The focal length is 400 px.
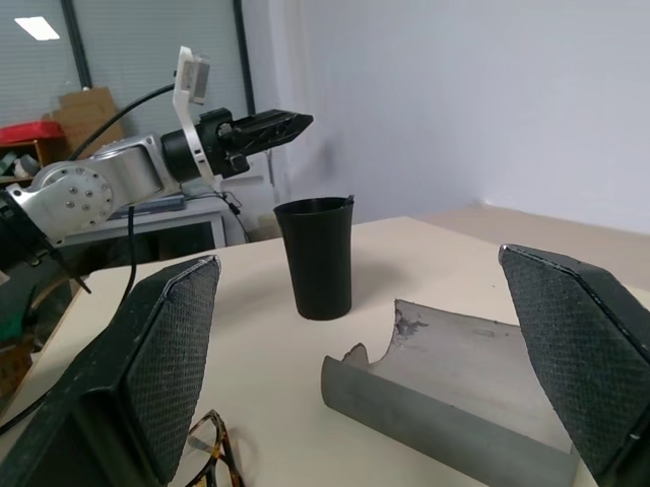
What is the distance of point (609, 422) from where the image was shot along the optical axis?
65 millimetres

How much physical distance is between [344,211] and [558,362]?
1.045ft

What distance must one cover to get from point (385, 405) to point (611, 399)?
20.4cm

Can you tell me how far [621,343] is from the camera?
0.062m

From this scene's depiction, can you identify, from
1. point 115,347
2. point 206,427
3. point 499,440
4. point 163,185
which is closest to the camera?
point 115,347

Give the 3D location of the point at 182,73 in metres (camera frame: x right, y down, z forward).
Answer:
(-0.125, -0.151, 0.355)

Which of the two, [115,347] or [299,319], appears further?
[299,319]

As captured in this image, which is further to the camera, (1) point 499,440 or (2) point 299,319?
(2) point 299,319

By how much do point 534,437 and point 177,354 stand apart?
0.800ft

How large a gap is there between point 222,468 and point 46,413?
0.220 meters

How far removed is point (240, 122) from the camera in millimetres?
385

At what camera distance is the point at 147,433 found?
6.2cm

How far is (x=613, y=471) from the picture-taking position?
0.212 ft

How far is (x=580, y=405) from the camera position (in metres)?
0.072

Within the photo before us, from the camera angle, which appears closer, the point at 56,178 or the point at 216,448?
the point at 216,448

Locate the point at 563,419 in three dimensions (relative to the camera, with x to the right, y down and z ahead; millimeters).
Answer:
(46, 34, 77)

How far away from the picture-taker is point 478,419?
0.712 ft

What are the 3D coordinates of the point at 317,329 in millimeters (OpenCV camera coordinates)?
(-5, 86, 400)

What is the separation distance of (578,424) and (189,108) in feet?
1.252

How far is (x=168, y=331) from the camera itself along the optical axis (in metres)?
0.070

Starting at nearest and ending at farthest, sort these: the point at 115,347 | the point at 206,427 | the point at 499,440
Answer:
the point at 115,347 → the point at 499,440 → the point at 206,427

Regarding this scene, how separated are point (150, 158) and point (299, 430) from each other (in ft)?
0.874

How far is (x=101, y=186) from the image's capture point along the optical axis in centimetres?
33.8
